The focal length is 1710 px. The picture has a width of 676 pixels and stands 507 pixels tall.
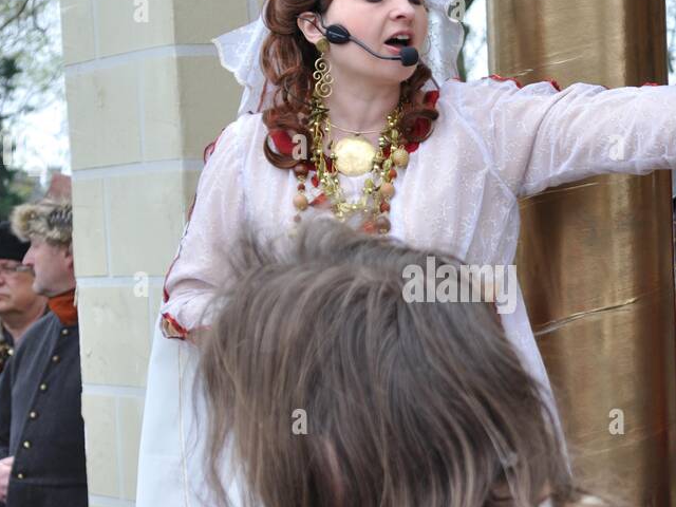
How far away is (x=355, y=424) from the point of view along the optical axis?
4.91ft

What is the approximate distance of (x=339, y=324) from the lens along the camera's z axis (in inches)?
60.7

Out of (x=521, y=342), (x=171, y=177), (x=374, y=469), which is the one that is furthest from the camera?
(x=171, y=177)

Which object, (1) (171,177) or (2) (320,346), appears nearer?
(2) (320,346)

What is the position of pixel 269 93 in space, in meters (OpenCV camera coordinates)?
(-0.14, -0.33, 3.54)

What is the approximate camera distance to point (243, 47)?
357 centimetres

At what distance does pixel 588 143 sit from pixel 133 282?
1.39m

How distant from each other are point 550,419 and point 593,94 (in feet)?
5.82

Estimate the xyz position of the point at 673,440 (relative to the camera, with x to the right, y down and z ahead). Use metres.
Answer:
(0.71, 0.40, 3.58)

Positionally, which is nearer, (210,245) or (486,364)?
(486,364)

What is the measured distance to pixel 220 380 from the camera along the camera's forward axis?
1.62 m

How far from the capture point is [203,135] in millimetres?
3981

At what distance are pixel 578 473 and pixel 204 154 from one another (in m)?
2.22

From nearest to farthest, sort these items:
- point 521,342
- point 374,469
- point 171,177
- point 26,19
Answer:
1. point 374,469
2. point 521,342
3. point 171,177
4. point 26,19

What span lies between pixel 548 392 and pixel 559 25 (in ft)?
5.85

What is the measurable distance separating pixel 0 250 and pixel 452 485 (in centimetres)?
466

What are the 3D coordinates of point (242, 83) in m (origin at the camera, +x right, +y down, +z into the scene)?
(-0.20, -0.35, 3.62)

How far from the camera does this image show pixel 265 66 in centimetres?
350

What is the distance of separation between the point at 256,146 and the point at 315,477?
6.43ft

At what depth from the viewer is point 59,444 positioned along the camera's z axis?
4.97 m

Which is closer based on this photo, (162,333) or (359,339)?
(359,339)

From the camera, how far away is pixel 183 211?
397cm

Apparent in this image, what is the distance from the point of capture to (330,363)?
1.52 m
